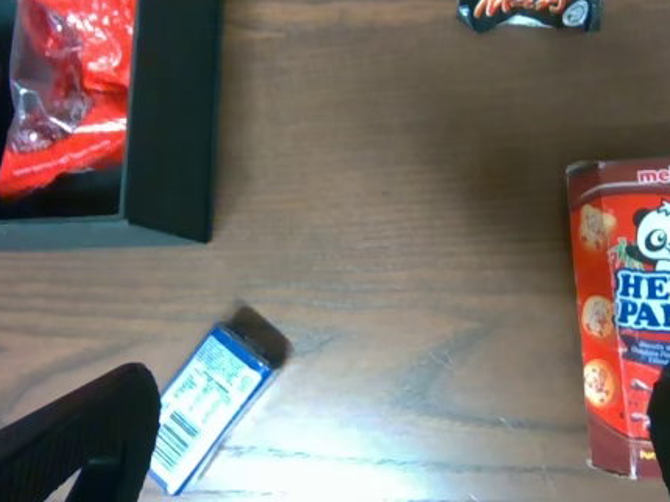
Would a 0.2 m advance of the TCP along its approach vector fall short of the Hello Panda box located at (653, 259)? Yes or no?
No
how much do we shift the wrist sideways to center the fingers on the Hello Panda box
Right 0.114 m
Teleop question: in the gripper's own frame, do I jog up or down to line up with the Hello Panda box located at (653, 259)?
Down
